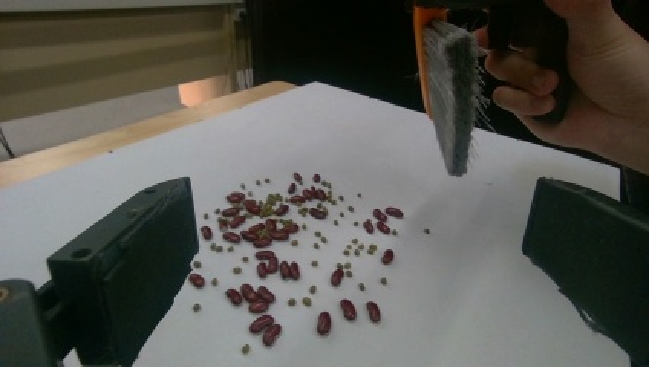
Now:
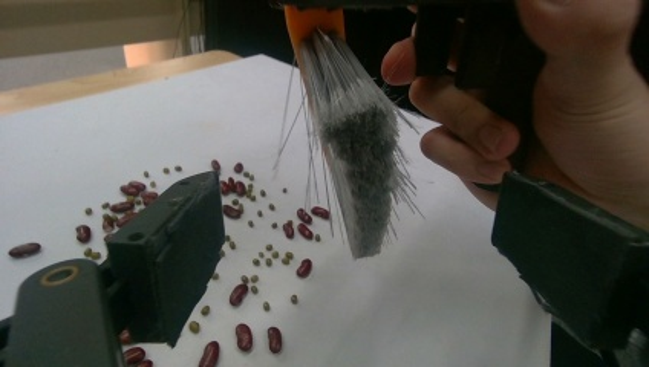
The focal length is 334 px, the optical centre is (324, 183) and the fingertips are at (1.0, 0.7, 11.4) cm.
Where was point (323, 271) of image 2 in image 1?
[404, 259]
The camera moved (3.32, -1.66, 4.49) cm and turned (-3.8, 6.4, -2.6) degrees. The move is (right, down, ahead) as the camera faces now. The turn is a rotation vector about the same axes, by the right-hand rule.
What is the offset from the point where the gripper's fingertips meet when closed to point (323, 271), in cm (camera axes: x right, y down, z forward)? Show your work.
Match in image 1: (404, 259)
Lens distortion: small
Without the rotation = (404, 259) rotated by (3.8, -6.4, 2.6) degrees = (362, 237)
Parallax in x = 362 − 323 = 39 px
Pixels from centre = 362 − 324 = 38 px
Depth = (focal length × move right − pixels from centre × move ahead) ÷ parallax = (334 × 3.32 − 38 × 4.49) ÷ 39 = (1108.88 − 170.62) ÷ 39 = 938.26 ÷ 39 = 24.1 cm
Right of the camera = (x − centre x) × depth ÷ focal length = (323 − 324) × 24.1 ÷ 334 = -0.1 cm
Down from the camera = (y − centre y) × depth ÷ focal length = (271 − 183) × 24.1 ÷ 334 = 6.3 cm
From the fingertips = (right, down, depth) − fingertips = (-0.1, 6.3, 24.1) − (1.0, 0.7, 11.4) = (-1.1, 5.6, 12.7) cm
Is that point where the fingertips would close? no
